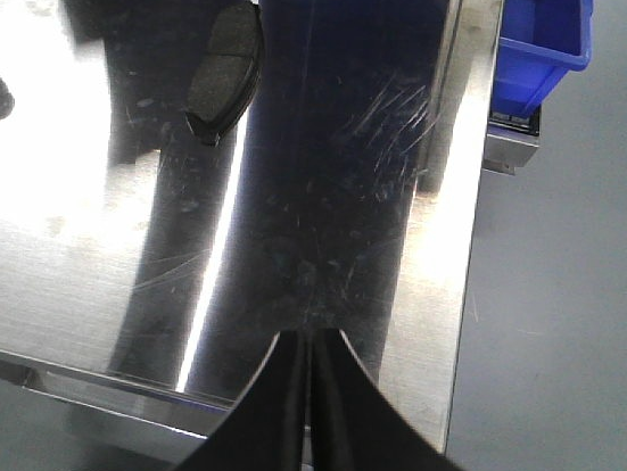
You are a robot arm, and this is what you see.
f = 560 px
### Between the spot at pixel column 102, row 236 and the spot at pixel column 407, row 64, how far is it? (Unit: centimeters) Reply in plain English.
distance from the spot at pixel column 407, row 64 to the spot at pixel column 102, row 236 is roughly 22.0 centimeters

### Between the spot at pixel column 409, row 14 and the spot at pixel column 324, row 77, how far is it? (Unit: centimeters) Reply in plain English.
distance from the spot at pixel column 324, row 77 to the spot at pixel column 409, row 14 is roughly 7.9 centimeters

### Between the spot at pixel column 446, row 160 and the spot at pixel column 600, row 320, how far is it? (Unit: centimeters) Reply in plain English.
distance from the spot at pixel column 600, row 320 to the spot at pixel column 446, row 160 is roughly 87.5 centimeters

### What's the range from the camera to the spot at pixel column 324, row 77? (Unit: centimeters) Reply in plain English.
The depth of the spot at pixel column 324, row 77 is 36.8 centimeters.

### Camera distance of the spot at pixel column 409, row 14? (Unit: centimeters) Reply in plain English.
The camera sees the spot at pixel column 409, row 14 at a depth of 38.9 centimeters.

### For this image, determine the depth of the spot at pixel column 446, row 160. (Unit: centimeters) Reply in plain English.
Measured from the camera, the spot at pixel column 446, row 160 is 33.9 centimeters away.

